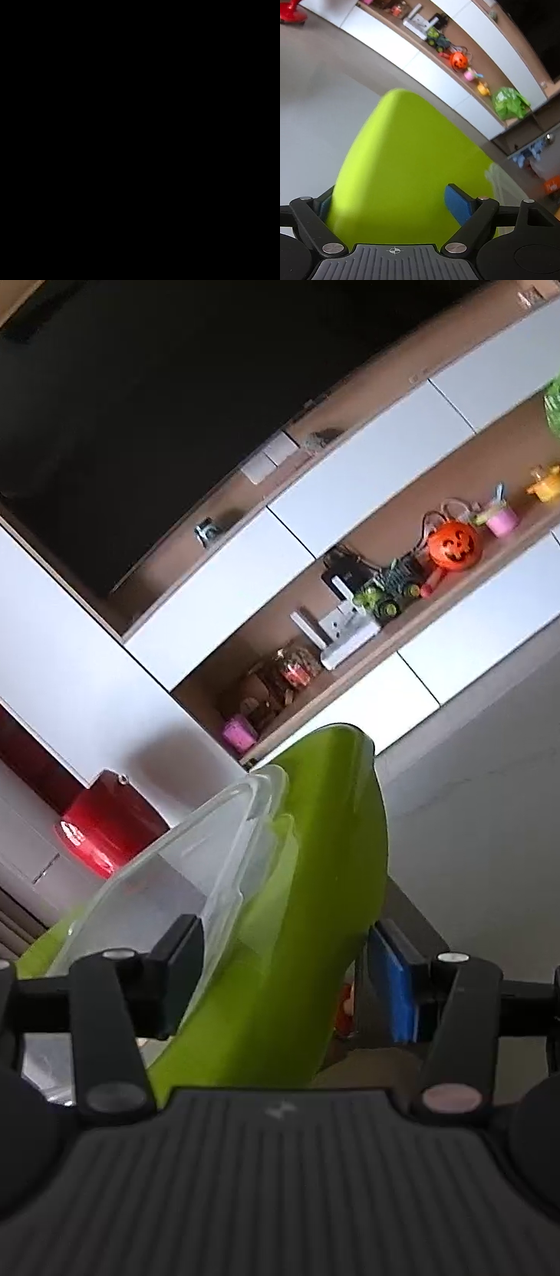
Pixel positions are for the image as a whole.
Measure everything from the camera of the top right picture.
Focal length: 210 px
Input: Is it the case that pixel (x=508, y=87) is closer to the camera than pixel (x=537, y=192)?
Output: Yes
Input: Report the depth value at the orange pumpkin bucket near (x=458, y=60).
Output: Roughly 1.59 meters.
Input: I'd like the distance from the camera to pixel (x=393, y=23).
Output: Somewhere near 1.30 meters.
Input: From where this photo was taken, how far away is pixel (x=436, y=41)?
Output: 1.54 meters.
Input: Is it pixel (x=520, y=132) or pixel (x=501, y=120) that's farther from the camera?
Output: I think pixel (x=520, y=132).
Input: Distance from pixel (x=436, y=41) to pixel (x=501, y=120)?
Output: My estimate is 0.96 meters.
